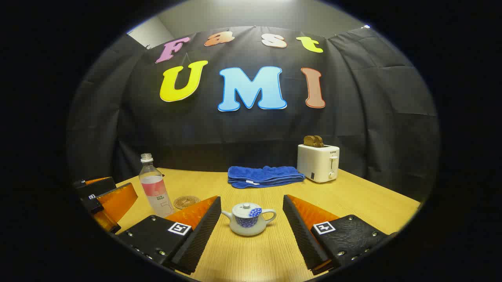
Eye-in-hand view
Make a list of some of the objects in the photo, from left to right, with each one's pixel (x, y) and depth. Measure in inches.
clear plastic bottle: [151, 179]; 7.5 in
colorful letter cutout: [168, 93]; 22.8 in
brown round coaster: [182, 202]; 12.4 in
blue towel: [239, 177]; 20.4 in
white and blue teapot: [246, 219]; 7.7 in
colorful letter cutout: [266, 80]; 25.3 in
colorful letter cutout: [314, 99]; 26.4 in
white toaster: [320, 165]; 17.5 in

